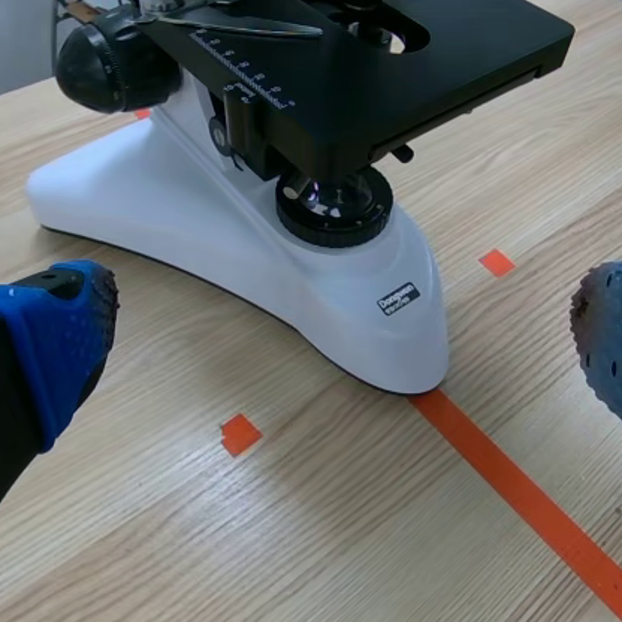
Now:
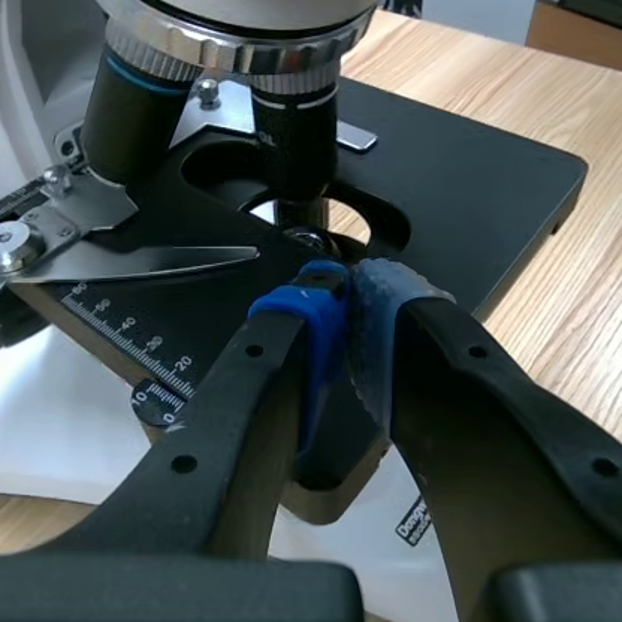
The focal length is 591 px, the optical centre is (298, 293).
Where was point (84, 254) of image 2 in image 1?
[208, 13]
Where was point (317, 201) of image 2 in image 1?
[374, 25]
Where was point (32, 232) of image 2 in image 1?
out of view
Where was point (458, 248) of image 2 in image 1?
[459, 56]
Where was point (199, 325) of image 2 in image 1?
[276, 61]
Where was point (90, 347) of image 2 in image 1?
[202, 70]
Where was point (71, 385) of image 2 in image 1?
[161, 163]
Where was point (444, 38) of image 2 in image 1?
out of view
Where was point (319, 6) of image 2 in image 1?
out of view
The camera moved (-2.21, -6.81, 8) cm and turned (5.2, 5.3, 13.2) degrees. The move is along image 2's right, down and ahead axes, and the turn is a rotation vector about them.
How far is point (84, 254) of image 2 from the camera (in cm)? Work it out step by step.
Match in image 1: (208, 13)
Lens distortion: small
Without the rotation = (208, 13) rotated by (-5.2, -5.3, -13.2) degrees = (101, 104)
Disparity in y = 104 − 254 = -150 px
Pixels from centre = 104 − 293 = -189 px
Depth = (focal length × move down − pixels from centre × move ahead) ÷ disparity = (591 × (-6.81) − (-189) × 8) ÷ (-150) = (-4024.71 − (-1512)) ÷ (-150) = -2512.71 ÷ (-150) = 16.8 cm
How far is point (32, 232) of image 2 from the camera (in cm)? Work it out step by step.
Match in image 1: out of view, so can't triangulate
Estimated depth ≈ 16.0 cm
